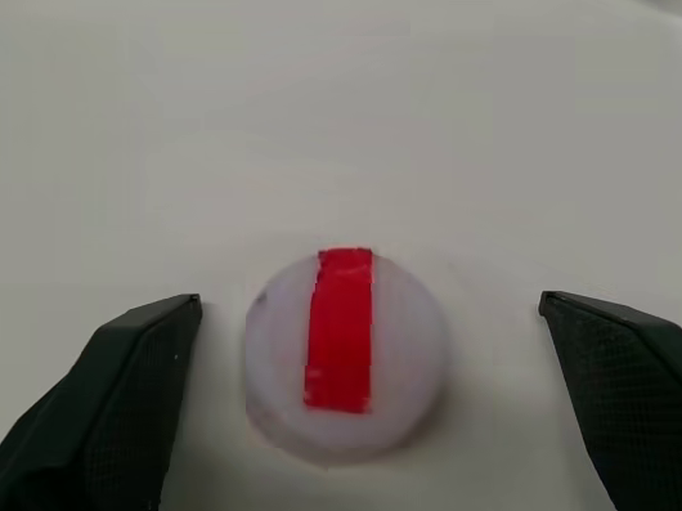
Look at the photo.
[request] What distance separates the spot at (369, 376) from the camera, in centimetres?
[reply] 7.9 centimetres
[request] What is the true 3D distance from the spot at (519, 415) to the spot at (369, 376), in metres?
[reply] 0.031 metres
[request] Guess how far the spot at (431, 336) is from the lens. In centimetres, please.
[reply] 8.9 centimetres
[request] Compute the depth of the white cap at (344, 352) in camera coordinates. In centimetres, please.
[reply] 7.9 centimetres
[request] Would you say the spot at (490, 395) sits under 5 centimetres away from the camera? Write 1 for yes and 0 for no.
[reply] 0
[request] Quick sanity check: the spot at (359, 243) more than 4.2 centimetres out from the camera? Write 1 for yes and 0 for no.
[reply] 1
